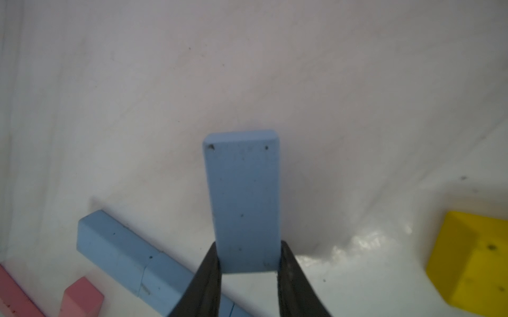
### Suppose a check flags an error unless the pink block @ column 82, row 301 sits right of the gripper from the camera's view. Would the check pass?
no

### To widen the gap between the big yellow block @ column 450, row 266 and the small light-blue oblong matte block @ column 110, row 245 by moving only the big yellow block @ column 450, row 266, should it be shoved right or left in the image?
right

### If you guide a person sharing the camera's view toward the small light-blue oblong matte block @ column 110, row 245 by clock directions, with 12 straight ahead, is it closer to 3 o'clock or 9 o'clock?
9 o'clock

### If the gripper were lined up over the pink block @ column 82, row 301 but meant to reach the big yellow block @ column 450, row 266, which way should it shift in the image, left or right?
right

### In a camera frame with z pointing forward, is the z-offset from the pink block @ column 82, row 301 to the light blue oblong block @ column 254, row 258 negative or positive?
negative

